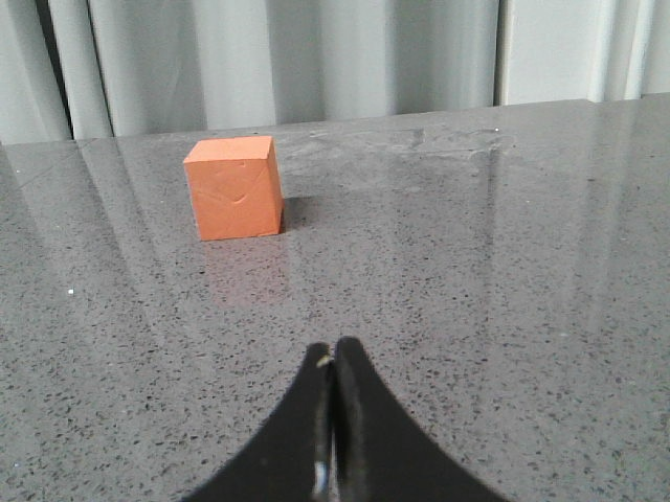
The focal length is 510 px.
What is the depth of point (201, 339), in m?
0.28
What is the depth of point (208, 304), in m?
0.31
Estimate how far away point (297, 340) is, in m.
0.27
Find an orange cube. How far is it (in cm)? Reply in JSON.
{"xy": [231, 173], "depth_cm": 36.8}
